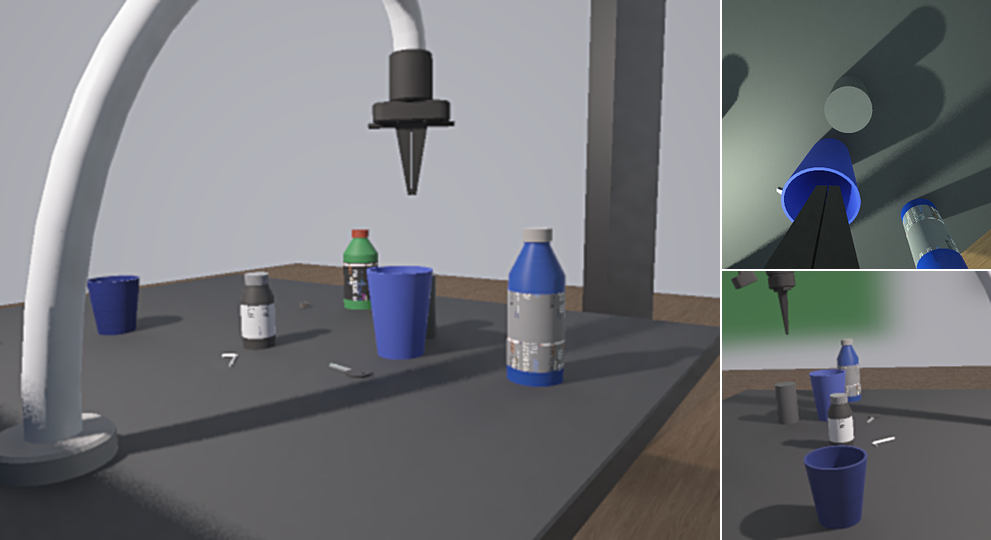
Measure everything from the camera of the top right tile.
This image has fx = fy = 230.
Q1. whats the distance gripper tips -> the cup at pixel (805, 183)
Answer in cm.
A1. 17.5 cm from the fingertips.

